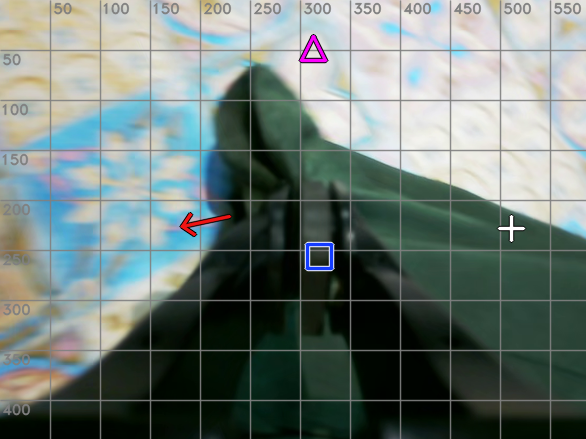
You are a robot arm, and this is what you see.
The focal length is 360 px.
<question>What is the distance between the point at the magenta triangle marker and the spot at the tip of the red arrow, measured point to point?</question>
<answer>121 millimeters</answer>
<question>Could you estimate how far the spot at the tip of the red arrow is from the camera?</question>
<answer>181 millimeters</answer>
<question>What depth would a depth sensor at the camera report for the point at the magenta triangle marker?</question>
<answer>200 millimeters</answer>
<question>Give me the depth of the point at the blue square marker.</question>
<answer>94 millimeters</answer>
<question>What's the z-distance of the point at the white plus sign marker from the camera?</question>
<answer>179 millimeters</answer>
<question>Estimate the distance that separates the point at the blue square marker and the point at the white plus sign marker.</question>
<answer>136 millimeters</answer>
